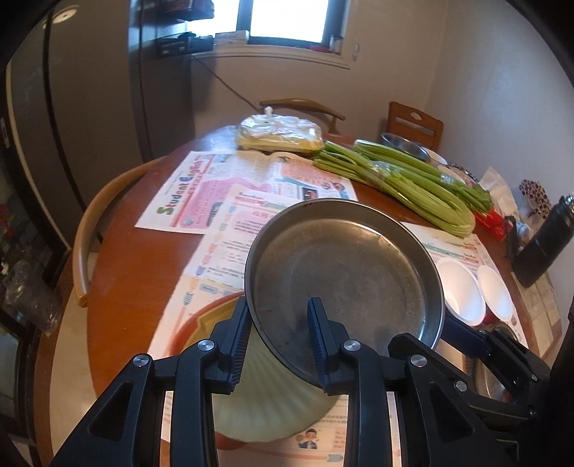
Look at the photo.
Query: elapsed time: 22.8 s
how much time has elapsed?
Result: 22.8 seconds have elapsed.
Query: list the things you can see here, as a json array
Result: ["black gripper", "metal bowl", "pale yellow round dish", "printed paper sheets", "long green vegetables", "plastic bag", "white cups", "wooden table", "wooden chairs", "window"]
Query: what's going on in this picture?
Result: A black gripper is holding a shiny metal bowl over a wooden table covered with printed paper, with long green vegetables, dishes and a plastic bag around it.
Query: camera to the yellow plate at (265, 406) distance pls
(in cm)
Result: The yellow plate at (265, 406) sits about 16.0 cm away.
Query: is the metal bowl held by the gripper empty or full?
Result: The metal bowl in the gripper is empty.
